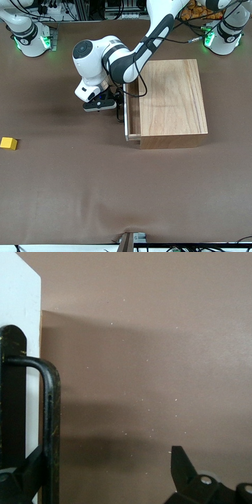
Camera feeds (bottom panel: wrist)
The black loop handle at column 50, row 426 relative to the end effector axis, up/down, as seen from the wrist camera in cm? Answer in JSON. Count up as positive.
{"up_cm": 3.6}
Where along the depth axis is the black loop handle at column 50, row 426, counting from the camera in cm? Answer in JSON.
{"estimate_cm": 12.8}
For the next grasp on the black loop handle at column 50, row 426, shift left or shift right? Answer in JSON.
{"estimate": "left"}
